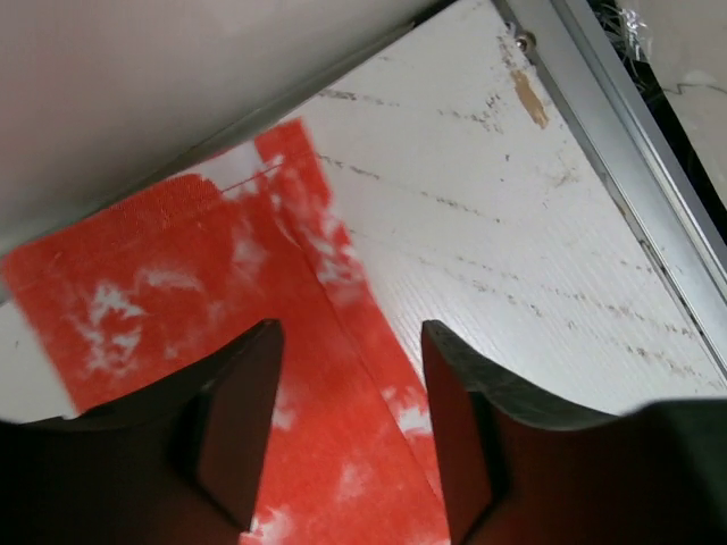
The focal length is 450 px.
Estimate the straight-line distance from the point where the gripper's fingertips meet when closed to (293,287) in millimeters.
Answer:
60

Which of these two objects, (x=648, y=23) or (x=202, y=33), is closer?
(x=202, y=33)

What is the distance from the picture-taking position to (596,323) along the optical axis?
22.7 cm

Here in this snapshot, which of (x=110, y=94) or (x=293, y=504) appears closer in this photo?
(x=110, y=94)

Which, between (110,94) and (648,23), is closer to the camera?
(110,94)

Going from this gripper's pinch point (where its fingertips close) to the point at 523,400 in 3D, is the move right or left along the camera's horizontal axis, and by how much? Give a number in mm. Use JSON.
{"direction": "right", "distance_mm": 34}

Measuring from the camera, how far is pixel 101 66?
0.413 feet

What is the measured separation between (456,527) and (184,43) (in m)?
0.156

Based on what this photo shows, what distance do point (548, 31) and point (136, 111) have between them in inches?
7.59

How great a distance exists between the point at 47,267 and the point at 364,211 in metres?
0.139

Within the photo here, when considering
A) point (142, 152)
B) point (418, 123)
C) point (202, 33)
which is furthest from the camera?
point (418, 123)

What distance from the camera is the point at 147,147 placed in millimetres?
187

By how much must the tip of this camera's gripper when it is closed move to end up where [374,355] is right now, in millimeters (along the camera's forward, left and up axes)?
(57, -9, -19)

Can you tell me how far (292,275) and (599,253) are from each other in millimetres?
155

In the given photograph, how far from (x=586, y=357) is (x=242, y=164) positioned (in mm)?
194

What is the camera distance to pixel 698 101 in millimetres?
206

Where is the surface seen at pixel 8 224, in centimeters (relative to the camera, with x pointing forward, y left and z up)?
(18.1, 14.8, 2.3)

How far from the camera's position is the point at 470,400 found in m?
0.084

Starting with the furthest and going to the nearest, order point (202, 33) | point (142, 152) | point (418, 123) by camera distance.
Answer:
point (418, 123)
point (142, 152)
point (202, 33)

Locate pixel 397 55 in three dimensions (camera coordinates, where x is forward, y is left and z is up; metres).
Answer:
(0.207, -0.014, 0.105)

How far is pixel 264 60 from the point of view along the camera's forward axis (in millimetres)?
177

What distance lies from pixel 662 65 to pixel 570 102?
43 millimetres

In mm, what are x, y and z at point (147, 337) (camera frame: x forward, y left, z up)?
(194, 96, -26)

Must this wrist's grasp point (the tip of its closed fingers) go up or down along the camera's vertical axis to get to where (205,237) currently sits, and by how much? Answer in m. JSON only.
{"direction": "up", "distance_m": 0.034}

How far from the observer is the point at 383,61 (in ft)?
0.677

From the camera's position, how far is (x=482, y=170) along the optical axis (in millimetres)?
215

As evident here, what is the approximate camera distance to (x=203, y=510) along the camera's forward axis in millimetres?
83
